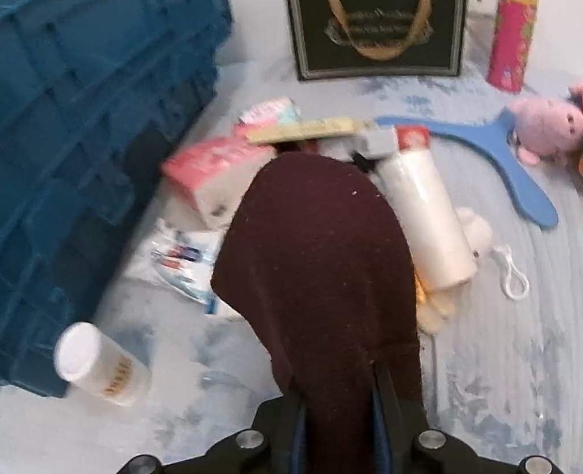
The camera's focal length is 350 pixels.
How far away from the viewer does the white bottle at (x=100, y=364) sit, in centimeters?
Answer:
20.9 cm
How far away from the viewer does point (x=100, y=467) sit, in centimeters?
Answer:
22.0 cm
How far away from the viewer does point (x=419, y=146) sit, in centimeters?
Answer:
25.9 cm
